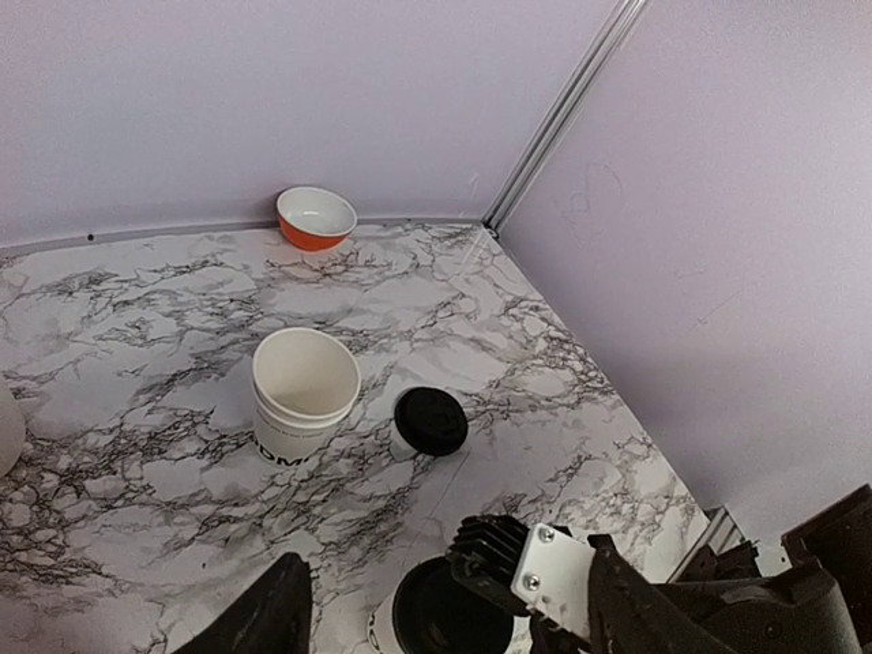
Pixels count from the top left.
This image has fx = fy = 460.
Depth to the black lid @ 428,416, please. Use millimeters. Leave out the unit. 513
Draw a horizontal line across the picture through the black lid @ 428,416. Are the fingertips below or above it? below
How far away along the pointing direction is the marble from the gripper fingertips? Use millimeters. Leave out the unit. 169
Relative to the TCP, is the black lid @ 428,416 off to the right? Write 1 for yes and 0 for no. 0
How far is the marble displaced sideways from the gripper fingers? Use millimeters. 265 left
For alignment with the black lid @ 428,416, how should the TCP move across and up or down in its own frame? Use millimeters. 20 left and 209 down
